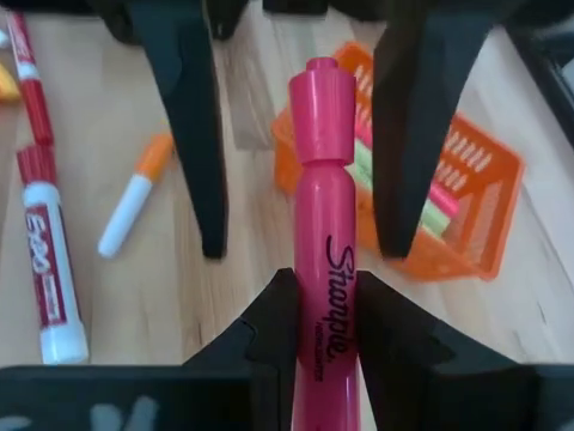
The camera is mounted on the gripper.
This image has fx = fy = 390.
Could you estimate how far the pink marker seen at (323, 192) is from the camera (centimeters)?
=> About 9.4 cm.
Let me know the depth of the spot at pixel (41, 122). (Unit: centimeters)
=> I'd say 22.8 cm.
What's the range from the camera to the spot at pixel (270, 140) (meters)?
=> About 0.283 m from the camera.
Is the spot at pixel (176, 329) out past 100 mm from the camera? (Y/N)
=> Y
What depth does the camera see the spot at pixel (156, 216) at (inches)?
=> 9.1 in from the camera.
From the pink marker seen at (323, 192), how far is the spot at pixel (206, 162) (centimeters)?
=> Roughly 2.9 cm.
